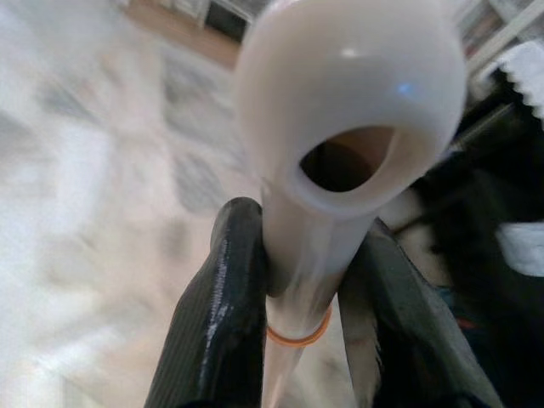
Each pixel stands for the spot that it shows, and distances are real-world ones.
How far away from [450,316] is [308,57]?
2.05 inches

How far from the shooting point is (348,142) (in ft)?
0.22

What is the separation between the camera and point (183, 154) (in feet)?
3.48

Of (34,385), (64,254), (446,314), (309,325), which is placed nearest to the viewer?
(446,314)

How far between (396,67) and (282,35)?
21 millimetres

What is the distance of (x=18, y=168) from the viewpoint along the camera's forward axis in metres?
0.81

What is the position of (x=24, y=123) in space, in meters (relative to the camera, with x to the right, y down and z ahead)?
(-0.634, -0.210, 0.855)

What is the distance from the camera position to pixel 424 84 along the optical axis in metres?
0.06

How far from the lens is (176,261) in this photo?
883 mm

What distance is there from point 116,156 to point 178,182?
178 millimetres

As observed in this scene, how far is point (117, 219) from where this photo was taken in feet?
2.82

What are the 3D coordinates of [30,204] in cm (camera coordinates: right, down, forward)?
(-56.9, -0.7, 78.6)

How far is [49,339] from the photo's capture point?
68.0 centimetres

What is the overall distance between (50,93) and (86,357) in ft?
2.28

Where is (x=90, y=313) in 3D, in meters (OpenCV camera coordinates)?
(-0.406, 0.230, 0.745)

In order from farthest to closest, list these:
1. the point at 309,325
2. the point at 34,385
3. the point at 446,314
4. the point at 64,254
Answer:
the point at 64,254 > the point at 34,385 > the point at 309,325 > the point at 446,314

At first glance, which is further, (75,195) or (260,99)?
(75,195)

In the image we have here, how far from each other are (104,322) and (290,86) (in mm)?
832

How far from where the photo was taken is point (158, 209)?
0.92 meters

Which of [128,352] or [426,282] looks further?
[128,352]

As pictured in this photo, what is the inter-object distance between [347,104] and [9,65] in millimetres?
1165

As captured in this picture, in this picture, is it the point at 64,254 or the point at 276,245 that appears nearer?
the point at 276,245

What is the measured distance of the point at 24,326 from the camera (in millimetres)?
669
